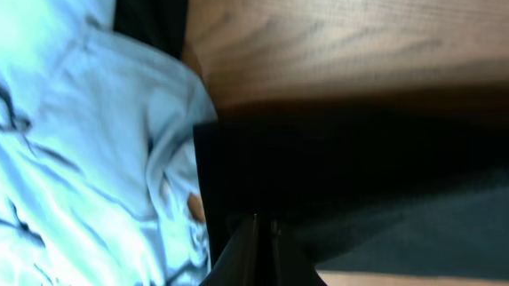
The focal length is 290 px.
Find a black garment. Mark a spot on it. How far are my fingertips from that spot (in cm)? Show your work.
Where the fingertips would meet: at (265, 229), depth ≈ 9.5 cm
Black garment: at (152, 5), depth ≈ 17.5 cm
Ahead = object depth - fingertip depth = 17.5 - 9.5 = 8.0 cm
Right of the fingertips ≈ -7.0 cm
Down from the fingertips ≈ -10.8 cm
Distance = √(ahead² + right² + down²) = √(8.0² + (-7.0)² + (-10.8)²) = 15.2 cm
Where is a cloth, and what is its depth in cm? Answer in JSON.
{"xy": [94, 103], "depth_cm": 18.1}
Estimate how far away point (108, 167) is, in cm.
20.0
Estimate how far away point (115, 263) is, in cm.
25.2
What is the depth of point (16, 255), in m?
0.241
